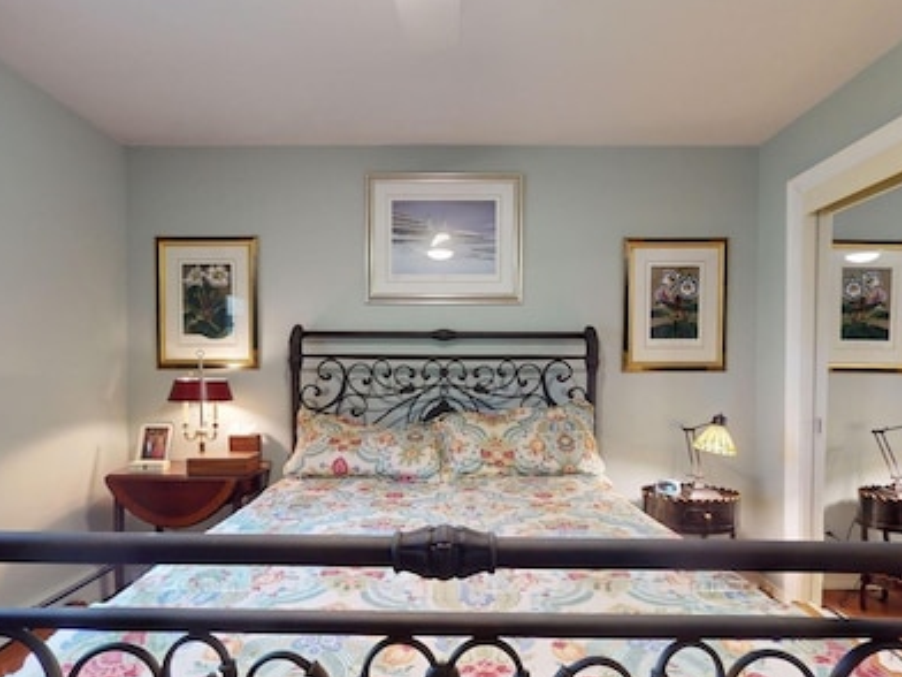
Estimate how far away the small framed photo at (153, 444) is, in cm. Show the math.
Opposite edges: (155, 423), (155, 466)
Real span ~ 24.1 cm
Apparent span = 466 - 423 = 43 px
Focal length ~ 560 px
Depth = focal length * real span / apparent span = 560 * 24.1 / 43 = 313.9 cm
